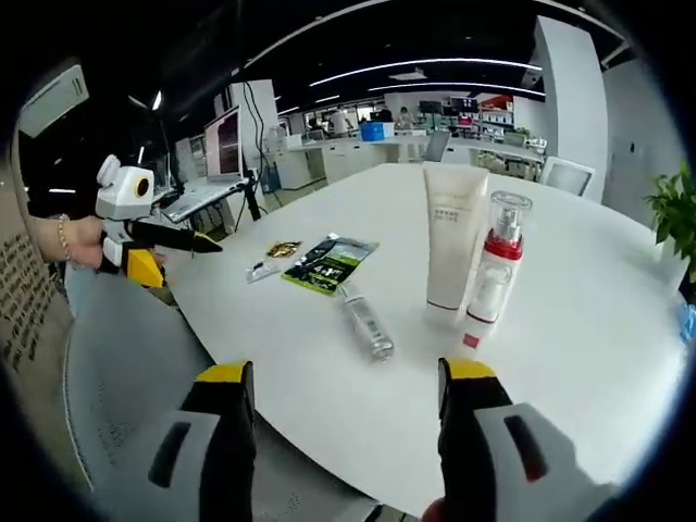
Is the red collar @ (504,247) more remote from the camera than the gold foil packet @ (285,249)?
No
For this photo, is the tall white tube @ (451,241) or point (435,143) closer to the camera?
The tall white tube @ (451,241)
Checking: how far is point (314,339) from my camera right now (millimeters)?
269mm
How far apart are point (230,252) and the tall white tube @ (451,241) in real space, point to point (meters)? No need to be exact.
0.50m
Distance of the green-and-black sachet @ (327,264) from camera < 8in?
No
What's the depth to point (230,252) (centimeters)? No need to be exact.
51cm
